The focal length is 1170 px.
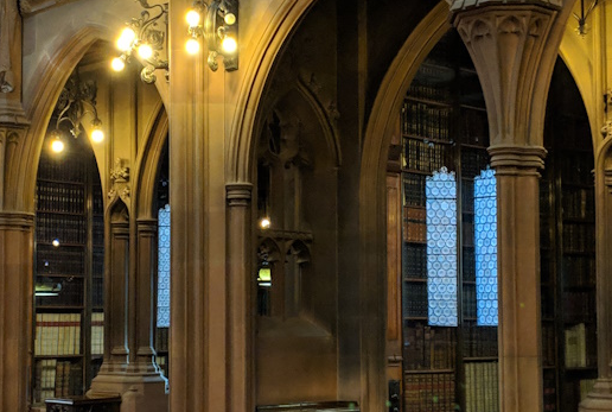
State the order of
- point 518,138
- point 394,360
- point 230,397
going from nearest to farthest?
point 518,138
point 230,397
point 394,360

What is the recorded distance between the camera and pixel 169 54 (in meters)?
7.60

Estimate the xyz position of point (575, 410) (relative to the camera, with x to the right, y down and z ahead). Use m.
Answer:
(2.52, 1.90, 10.74)

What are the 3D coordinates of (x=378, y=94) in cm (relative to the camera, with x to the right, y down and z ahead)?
(51, -77, 811)

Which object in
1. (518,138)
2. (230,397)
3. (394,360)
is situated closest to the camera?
(518,138)

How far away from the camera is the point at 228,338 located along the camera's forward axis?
7.26 metres

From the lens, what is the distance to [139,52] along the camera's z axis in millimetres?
7370

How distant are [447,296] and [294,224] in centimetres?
219

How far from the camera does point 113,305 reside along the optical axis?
10015 mm

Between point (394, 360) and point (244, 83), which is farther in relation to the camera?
point (394, 360)

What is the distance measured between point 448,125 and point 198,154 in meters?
3.13

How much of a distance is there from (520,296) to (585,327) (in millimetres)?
5676

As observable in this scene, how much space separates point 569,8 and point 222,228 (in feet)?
8.79

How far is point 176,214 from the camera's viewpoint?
7.44 meters

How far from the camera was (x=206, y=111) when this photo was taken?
7.44 m

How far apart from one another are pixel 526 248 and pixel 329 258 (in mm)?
2599

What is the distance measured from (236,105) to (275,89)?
496 mm

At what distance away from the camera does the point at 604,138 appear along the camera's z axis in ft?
22.6

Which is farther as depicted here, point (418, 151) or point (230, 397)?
point (418, 151)

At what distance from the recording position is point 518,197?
5655mm

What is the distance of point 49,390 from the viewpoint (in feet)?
40.2

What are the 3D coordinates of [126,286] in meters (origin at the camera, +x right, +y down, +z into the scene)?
(-1.56, 0.70, 10.20)

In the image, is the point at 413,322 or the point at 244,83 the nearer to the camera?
the point at 244,83
